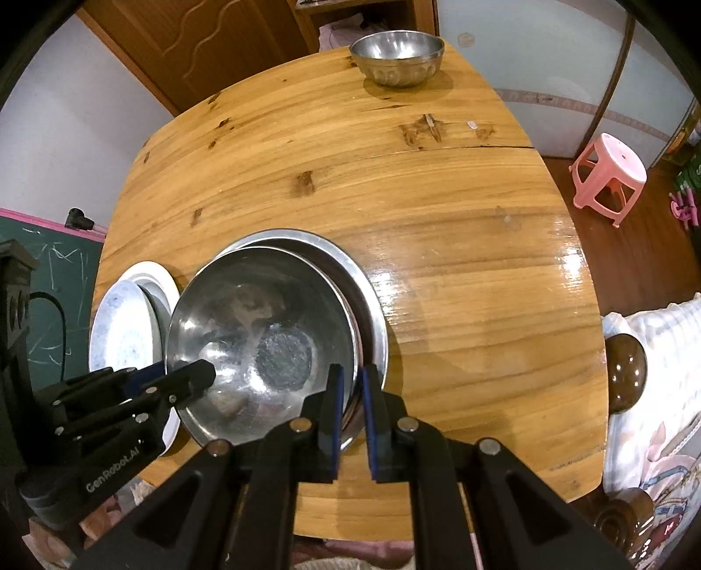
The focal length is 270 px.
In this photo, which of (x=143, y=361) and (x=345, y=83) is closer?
(x=143, y=361)

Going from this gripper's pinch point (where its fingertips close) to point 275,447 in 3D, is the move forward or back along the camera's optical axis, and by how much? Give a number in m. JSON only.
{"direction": "back", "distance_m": 0.063}

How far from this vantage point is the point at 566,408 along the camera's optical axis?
5.51 inches

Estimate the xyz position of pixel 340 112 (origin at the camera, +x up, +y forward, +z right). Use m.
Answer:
(0.218, 0.253, -0.013)

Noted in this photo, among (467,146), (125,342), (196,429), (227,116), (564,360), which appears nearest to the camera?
(196,429)

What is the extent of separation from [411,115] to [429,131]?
0.112ft

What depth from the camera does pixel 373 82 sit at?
259 millimetres

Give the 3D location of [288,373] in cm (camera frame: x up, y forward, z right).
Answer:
(-4.6, 16.4, -4.0)

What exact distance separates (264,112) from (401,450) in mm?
400

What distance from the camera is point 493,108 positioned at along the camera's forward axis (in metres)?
0.212

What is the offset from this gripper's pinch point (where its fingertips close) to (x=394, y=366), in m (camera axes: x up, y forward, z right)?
(-0.008, 0.050, 0.029)

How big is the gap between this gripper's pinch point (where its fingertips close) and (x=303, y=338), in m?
0.048

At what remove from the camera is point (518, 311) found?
167 mm

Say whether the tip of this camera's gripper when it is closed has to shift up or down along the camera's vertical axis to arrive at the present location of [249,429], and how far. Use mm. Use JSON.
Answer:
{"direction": "down", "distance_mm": 42}

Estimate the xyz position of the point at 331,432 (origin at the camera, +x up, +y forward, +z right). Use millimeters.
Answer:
(-41, 76, -6)

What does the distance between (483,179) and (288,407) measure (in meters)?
0.236

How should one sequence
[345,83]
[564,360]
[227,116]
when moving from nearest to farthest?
[564,360], [345,83], [227,116]

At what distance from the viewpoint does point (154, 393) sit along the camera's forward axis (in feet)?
0.337

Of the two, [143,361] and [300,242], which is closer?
[300,242]

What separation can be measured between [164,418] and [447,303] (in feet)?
0.616

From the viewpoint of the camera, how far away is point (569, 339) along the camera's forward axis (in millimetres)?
151

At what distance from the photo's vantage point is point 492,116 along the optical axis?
0.687 feet

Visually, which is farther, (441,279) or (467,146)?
(467,146)

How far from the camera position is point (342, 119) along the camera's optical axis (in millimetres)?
248

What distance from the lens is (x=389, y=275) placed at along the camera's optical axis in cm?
19.5

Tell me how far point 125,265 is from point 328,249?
351 mm
